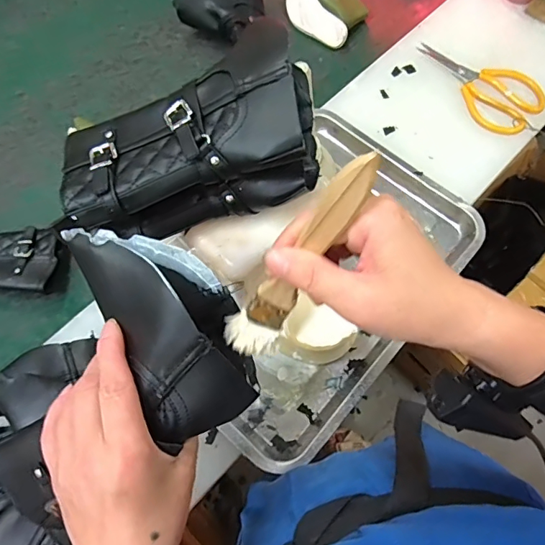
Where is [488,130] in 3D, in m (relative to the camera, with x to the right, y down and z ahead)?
(0.296, -0.194, 0.626)

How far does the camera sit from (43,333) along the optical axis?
58.3cm

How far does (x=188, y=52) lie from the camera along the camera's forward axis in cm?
76.1

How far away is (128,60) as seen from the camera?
0.750 metres

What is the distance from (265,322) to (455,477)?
0.197 meters

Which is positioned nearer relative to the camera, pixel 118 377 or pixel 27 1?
pixel 118 377

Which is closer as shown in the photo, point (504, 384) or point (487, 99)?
point (504, 384)

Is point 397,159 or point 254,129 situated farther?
point 397,159

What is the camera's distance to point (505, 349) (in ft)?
0.785

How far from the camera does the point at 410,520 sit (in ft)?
0.848

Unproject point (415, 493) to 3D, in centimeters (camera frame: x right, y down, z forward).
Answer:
(9.2, 14.3, 29.3)

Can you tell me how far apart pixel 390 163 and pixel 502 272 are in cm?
90.8

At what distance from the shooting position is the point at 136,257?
0.267 metres

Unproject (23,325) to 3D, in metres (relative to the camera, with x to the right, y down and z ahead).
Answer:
(-0.305, 0.066, 0.589)

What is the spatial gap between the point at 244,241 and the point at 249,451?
0.718ft

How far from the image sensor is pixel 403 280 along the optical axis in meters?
0.220

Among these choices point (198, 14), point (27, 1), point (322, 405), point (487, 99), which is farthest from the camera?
point (27, 1)

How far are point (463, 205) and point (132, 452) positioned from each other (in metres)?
0.474

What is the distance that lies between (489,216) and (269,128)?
114.1 centimetres

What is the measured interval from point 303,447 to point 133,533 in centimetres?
26.0

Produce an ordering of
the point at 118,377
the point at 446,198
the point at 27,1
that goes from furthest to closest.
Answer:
the point at 27,1 → the point at 446,198 → the point at 118,377

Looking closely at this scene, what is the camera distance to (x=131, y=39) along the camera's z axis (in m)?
0.769

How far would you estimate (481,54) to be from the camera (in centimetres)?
67.0
